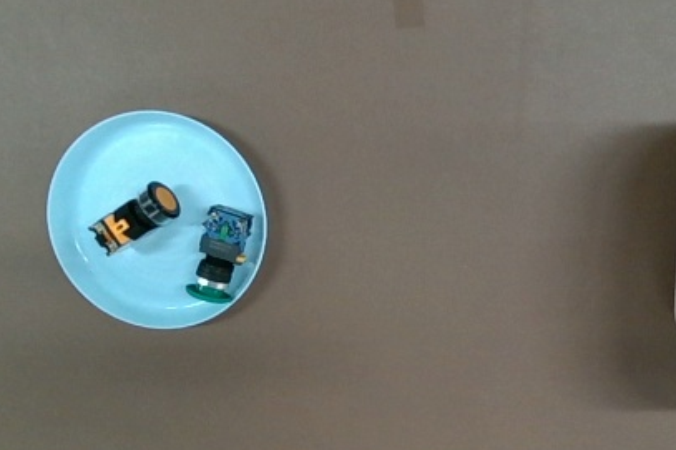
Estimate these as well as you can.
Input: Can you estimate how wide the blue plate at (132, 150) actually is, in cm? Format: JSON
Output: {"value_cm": 18.5}
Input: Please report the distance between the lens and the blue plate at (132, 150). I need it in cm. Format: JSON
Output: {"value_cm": 54.5}
